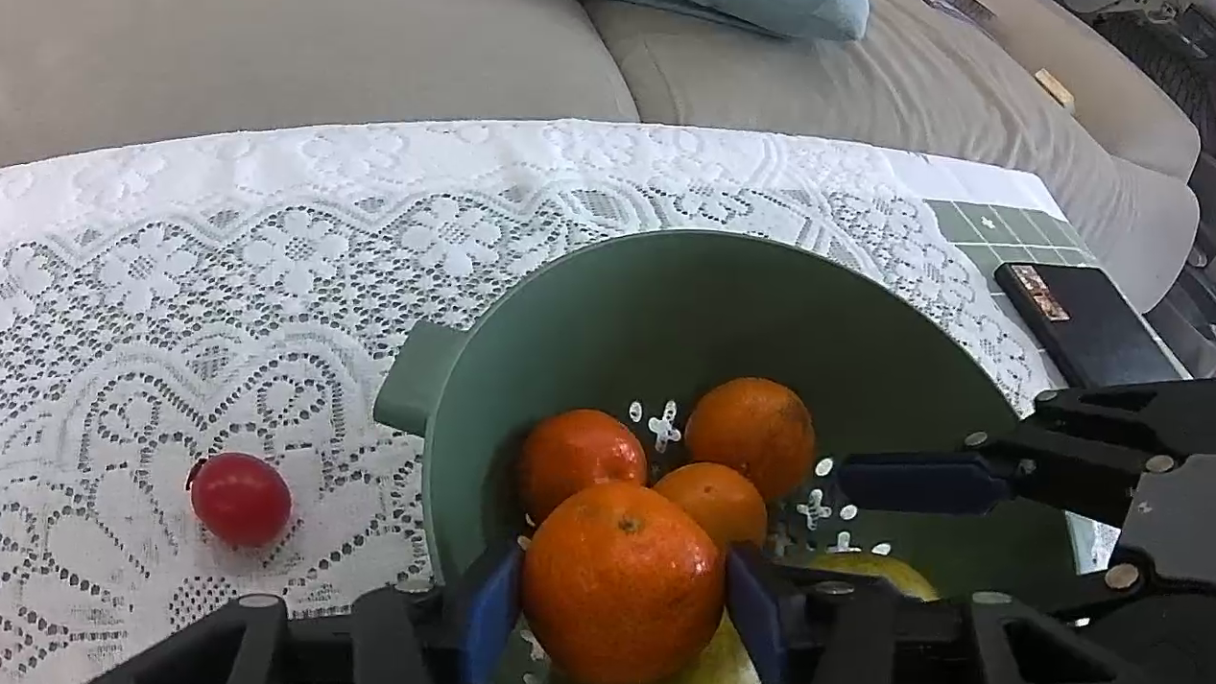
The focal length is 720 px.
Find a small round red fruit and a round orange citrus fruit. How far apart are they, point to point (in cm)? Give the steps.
Small round red fruit: at (238, 494), depth ~ 20.2 cm
Round orange citrus fruit: at (574, 451), depth ~ 22.1 cm
Difference across the image ~ 10.8 cm
Depth difference = 22.1 - 20.2 = 1.9 cm
Straight-line distance = sqrt(difference across the image**2 + depth difference**2) = sqrt(10.8**2 + 1.9**2) = 11.0 cm
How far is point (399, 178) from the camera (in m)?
0.351
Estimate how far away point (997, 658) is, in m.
0.075
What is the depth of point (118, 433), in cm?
22.4
